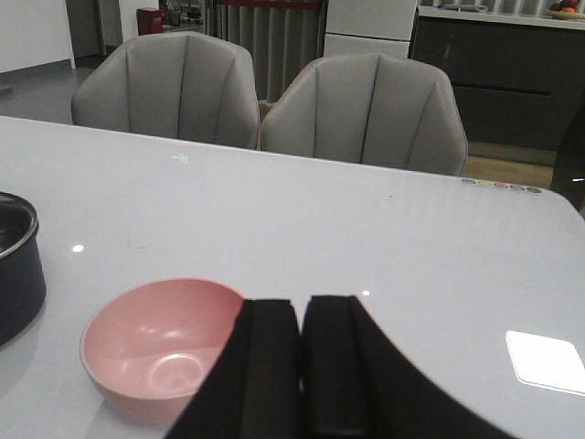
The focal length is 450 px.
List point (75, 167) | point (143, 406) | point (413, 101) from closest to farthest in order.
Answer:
point (143, 406)
point (75, 167)
point (413, 101)

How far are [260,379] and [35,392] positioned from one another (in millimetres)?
366

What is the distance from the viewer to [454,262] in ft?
1.912

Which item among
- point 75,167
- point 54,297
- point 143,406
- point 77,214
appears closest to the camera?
point 143,406

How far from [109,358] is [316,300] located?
309 millimetres

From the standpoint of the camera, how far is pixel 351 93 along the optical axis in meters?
1.135

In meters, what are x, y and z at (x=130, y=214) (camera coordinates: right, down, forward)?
(-0.226, 0.008, 0.641)

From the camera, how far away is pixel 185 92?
121.3 cm

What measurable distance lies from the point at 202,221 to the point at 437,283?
1.058 feet

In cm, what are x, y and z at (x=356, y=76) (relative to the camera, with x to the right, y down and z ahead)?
(16.6, -33.2, 113.2)

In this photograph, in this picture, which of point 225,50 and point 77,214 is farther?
point 225,50

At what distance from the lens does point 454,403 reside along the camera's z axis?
73 millimetres

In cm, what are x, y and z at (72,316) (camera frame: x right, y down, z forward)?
(-21.4, 10.6, 44.7)

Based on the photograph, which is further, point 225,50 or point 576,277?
point 225,50

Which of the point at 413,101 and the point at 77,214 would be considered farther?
the point at 413,101

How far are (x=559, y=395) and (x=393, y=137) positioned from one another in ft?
2.594

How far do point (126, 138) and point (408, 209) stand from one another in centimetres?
58.2

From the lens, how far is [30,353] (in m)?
0.402

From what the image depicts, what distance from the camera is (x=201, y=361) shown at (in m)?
0.390

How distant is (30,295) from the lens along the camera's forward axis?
41.0 centimetres

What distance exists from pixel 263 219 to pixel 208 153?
287 millimetres

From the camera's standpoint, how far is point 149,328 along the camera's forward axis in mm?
400

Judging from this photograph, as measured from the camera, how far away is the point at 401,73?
1.103 meters
